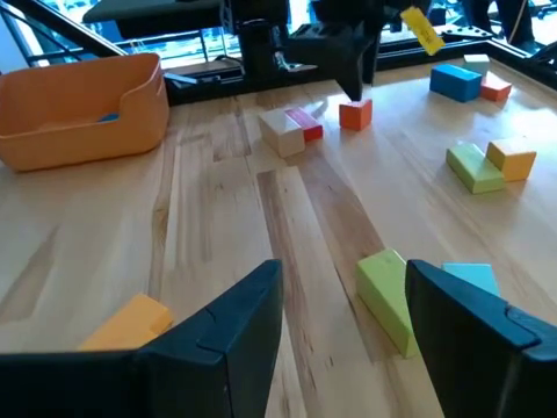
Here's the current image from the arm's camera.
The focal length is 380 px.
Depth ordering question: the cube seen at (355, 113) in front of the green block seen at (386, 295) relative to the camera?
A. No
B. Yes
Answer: A
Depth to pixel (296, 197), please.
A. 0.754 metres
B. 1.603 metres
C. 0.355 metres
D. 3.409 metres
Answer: C
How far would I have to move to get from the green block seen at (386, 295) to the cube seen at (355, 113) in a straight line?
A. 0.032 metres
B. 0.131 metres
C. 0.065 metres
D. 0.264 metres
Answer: D
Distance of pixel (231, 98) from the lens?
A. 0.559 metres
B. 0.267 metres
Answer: A
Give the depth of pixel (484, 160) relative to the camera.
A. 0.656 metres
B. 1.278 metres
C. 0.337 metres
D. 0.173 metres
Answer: C
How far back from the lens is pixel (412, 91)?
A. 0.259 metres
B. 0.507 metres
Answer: B
